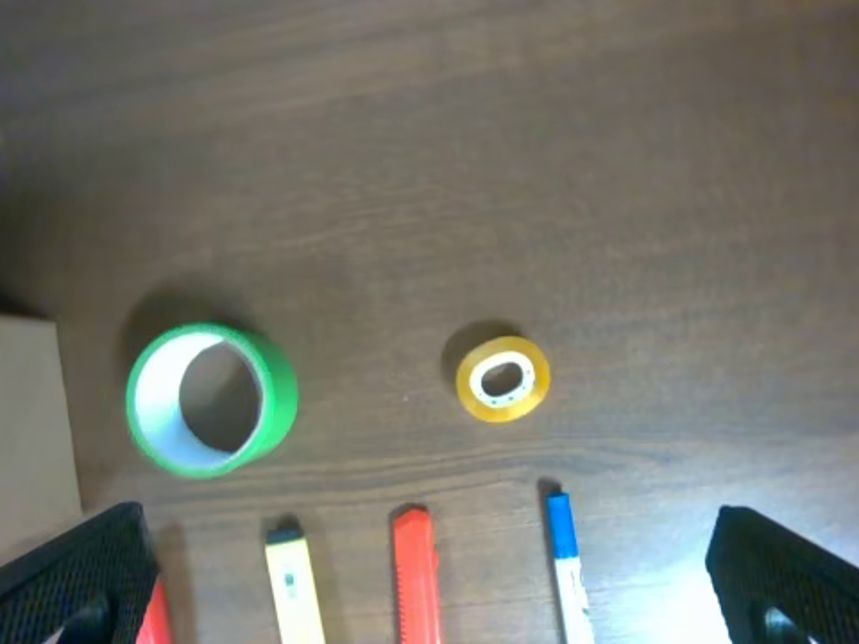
[INFO] the yellow marker at <287, 551> left or right of hand: left
[INFO] the blue pen at <566, 551> left or right of hand: right
[INFO] the green tape roll at <167, 440> left or right of hand: left
[INFO] the yellow tape roll at <498, 408> left or right of hand: right
[INFO] required vertical end effector shift to the yellow marker at <287, 551>, wrist frame: 212 millimeters down
[INFO] viewer distance to the yellow marker at <287, 551>: 363 millimeters
